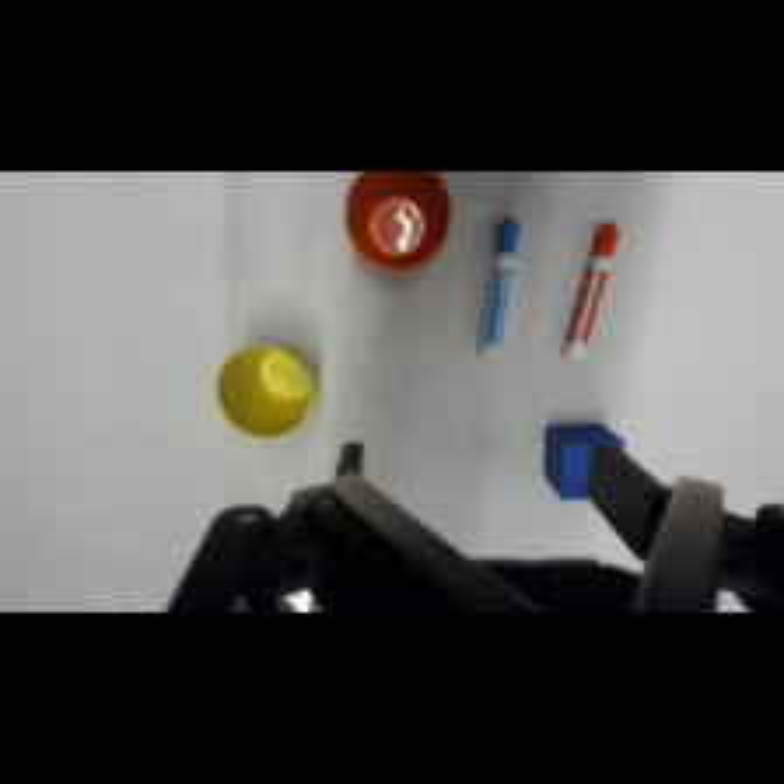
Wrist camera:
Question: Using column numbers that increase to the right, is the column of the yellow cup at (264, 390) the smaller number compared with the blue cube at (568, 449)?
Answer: yes

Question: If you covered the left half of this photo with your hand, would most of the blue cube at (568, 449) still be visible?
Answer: yes

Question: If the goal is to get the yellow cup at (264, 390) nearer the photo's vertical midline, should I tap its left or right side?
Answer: left

